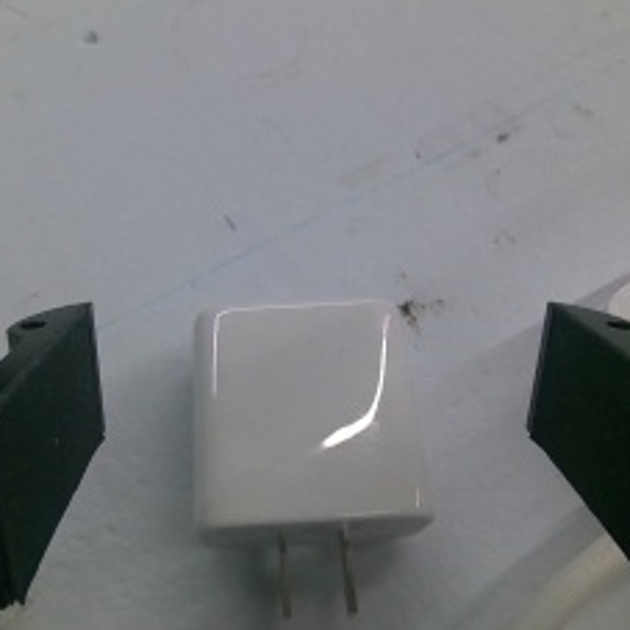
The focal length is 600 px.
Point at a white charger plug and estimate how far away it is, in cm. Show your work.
Pixel: (309, 417)
Edge pixels: (193, 464), (423, 453)
Apparent size = sqrt((423 - 193)^2 + (464 - 453)^2) = 230 px
Real size ≈ 4.6 cm
Depth = focal length * real size / apparent size = 600 * 4.6 / 230 = 12.0 cm
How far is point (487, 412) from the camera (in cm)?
15.2
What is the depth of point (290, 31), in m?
0.222
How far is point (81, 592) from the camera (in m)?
0.133
